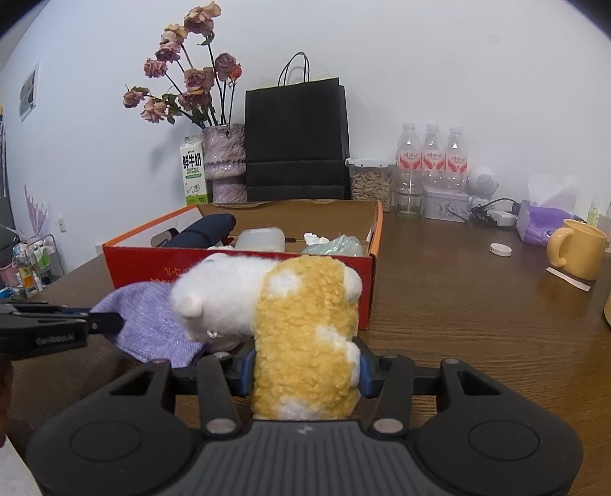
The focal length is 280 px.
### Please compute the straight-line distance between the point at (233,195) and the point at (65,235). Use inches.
51.7 inches

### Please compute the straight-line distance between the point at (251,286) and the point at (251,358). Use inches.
1.7 inches

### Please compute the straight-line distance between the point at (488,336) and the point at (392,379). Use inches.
8.0 inches

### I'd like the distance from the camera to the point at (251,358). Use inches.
4.3 inches

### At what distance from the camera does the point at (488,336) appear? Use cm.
22.1 centimeters

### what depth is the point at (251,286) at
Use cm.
14.1 centimeters

